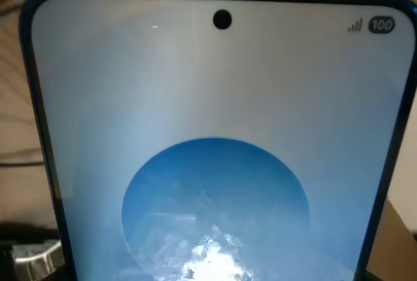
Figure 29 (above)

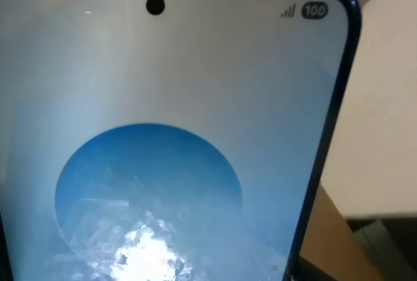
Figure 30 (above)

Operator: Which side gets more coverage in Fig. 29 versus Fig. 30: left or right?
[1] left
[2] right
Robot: [1] left
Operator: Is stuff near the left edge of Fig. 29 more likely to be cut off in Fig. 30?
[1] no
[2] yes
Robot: [2] yes
